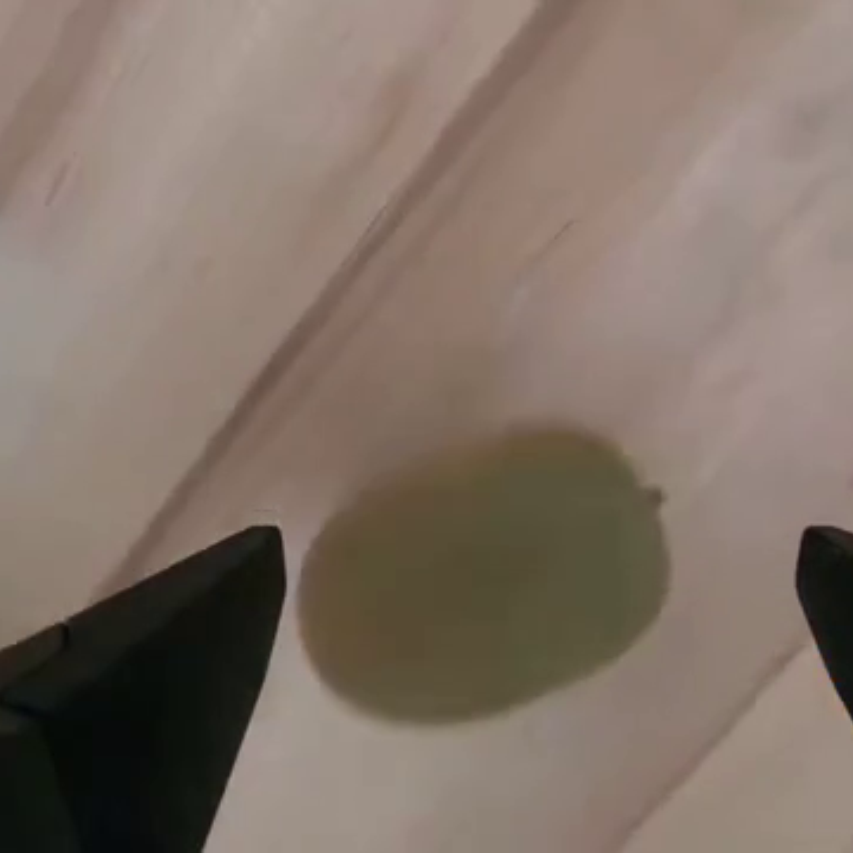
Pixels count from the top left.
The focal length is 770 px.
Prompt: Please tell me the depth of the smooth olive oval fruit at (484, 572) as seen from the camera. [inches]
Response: 7.0 inches

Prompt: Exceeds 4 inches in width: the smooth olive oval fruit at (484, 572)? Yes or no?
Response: No

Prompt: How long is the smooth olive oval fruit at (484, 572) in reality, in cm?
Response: 9.1 centimeters

